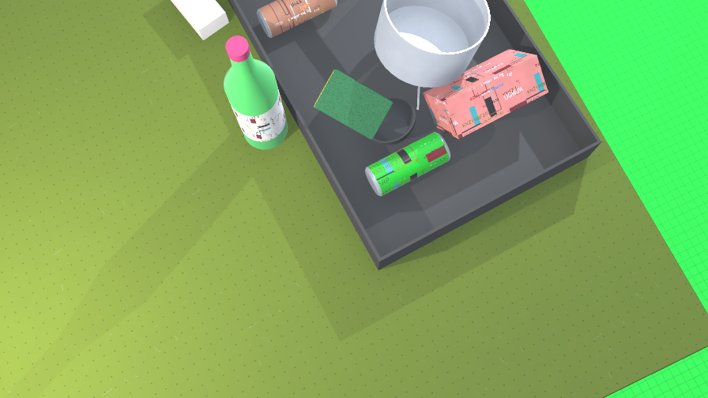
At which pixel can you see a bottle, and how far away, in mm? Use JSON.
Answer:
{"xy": [254, 96], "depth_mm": 1067}

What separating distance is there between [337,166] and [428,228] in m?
0.184

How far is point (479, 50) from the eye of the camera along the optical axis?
51.25 inches

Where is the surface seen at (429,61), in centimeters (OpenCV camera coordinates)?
(11.6, -21.0, 114.6)

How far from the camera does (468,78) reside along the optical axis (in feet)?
3.961

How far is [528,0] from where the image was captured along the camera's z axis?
233.7cm

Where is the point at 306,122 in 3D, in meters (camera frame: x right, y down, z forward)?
(-0.081, -0.131, 1.269)

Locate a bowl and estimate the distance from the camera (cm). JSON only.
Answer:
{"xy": [397, 122], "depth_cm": 125.6}

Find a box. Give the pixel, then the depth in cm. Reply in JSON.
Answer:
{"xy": [486, 92], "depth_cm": 116.9}

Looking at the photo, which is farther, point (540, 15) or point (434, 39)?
point (540, 15)

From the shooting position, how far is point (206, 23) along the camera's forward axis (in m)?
1.282

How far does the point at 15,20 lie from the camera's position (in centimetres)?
133.0

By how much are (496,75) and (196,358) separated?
2.112ft

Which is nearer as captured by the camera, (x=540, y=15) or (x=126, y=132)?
(x=126, y=132)

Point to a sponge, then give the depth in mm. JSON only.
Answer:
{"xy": [353, 104], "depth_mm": 1179}

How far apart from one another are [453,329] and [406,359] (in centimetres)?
8.7

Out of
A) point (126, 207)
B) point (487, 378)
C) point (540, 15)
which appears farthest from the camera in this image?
point (540, 15)

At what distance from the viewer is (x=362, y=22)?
4.325ft

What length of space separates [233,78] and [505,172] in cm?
47.9

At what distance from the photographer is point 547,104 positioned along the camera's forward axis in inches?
50.12

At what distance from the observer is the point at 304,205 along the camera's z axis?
123.3cm
